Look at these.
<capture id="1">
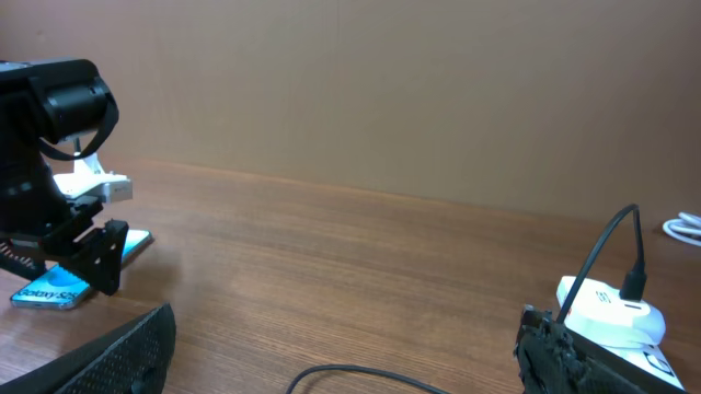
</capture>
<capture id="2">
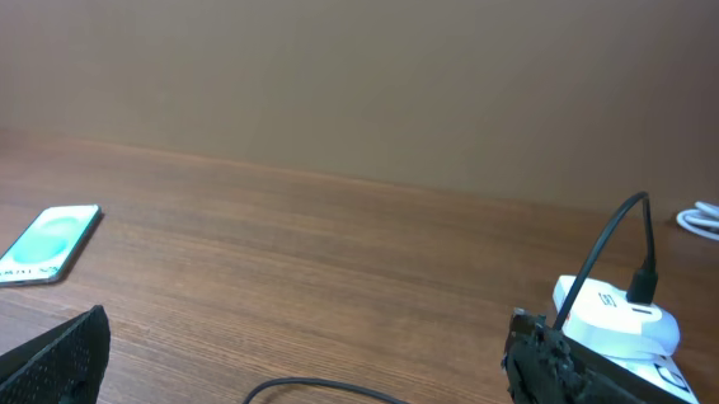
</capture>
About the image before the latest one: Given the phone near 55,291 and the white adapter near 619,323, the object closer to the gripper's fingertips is the white adapter.
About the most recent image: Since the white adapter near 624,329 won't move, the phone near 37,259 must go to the right in the image to meet it.
